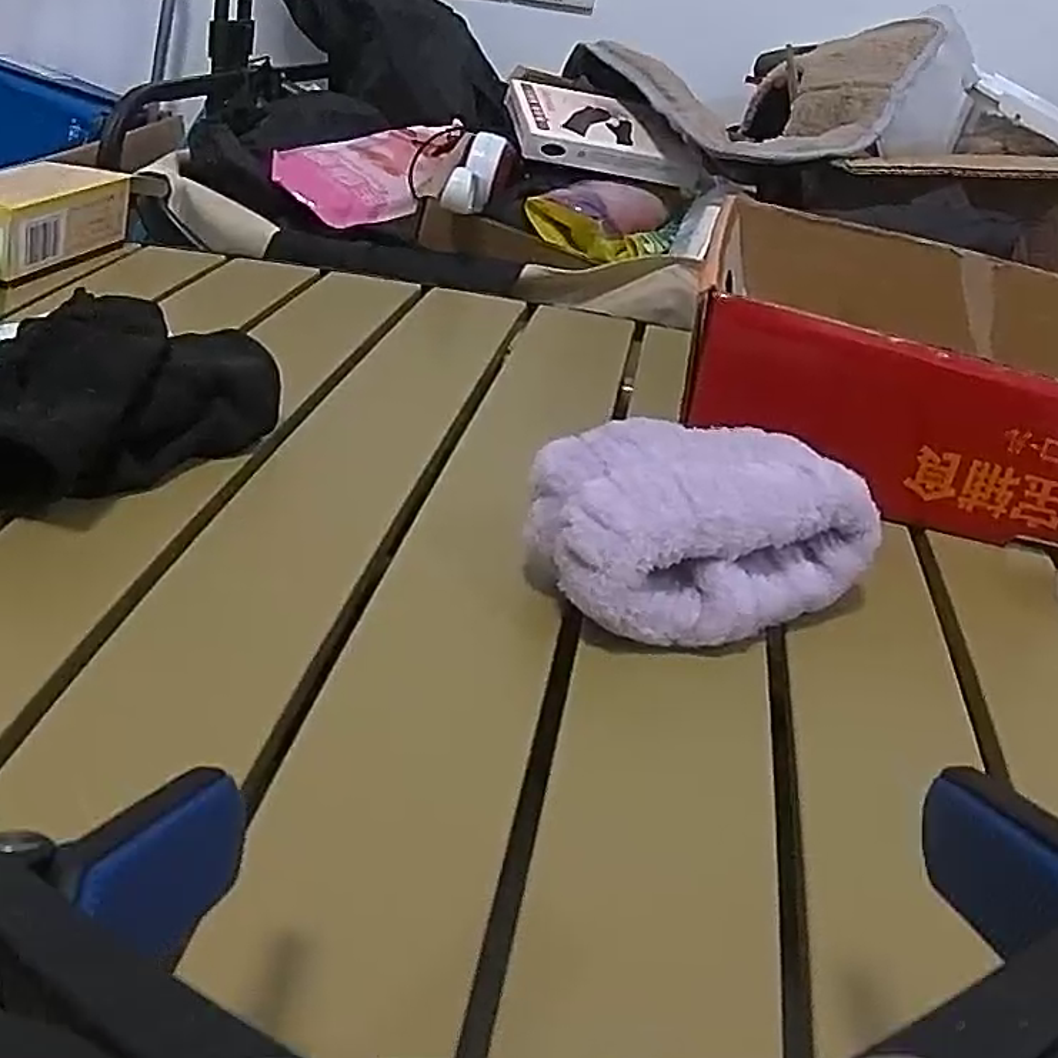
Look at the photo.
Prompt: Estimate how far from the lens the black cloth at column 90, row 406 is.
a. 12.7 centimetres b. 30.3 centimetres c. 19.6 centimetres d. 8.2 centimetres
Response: b

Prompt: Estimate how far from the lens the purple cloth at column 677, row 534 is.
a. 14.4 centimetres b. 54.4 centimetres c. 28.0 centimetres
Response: c

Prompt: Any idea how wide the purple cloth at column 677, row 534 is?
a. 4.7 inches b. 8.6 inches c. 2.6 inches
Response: c

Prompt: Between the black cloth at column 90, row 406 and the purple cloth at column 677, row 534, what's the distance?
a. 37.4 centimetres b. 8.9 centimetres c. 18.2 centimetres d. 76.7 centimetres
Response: c

